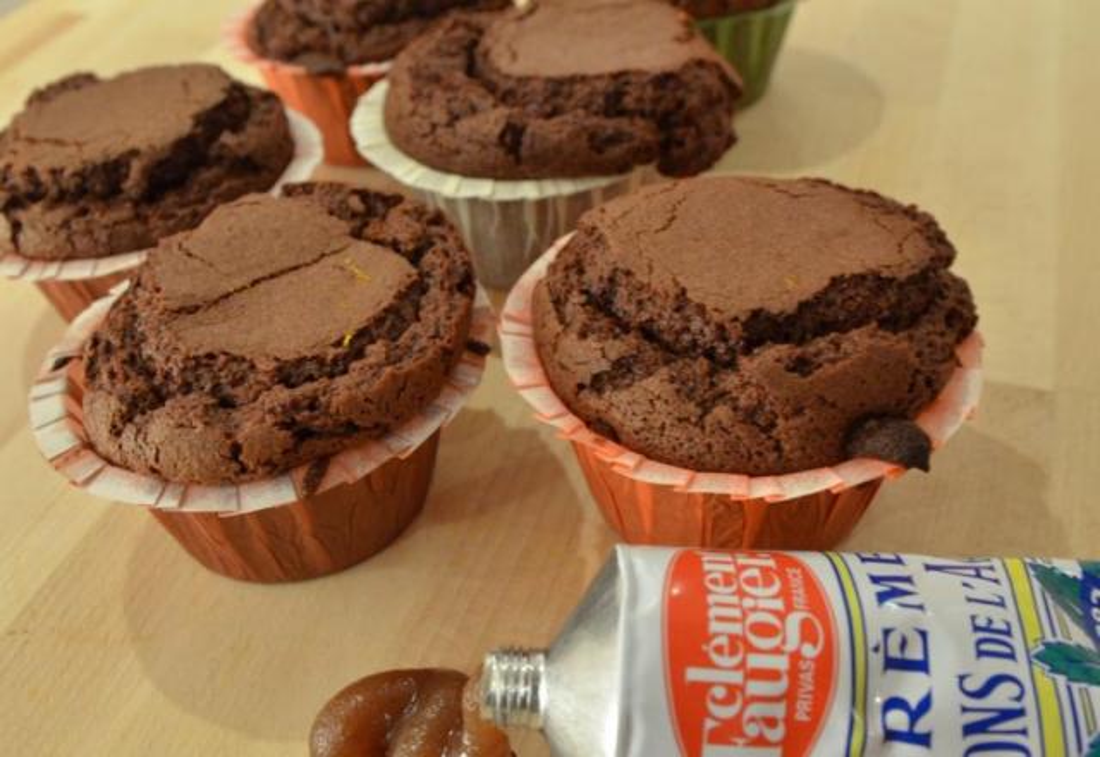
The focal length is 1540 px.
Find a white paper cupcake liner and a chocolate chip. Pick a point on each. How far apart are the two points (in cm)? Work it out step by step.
White paper cupcake liner: pixel (488, 202), depth ≈ 30.8 cm
Chocolate chip: pixel (891, 443), depth ≈ 22.8 cm
Difference across the image ≈ 7.7 cm
Depth difference = 30.8 - 22.8 = 8.0 cm
Straight-line distance = √(difference across the image² + depth difference²) = √(7.7² + 8.0²) = 11.1 cm
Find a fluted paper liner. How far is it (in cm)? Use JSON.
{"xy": [705, 492], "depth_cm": 23.0}
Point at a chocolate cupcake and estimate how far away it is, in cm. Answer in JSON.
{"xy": [748, 343], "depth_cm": 23.5}
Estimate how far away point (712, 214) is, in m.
0.255
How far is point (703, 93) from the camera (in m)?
0.305
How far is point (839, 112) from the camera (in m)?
0.390
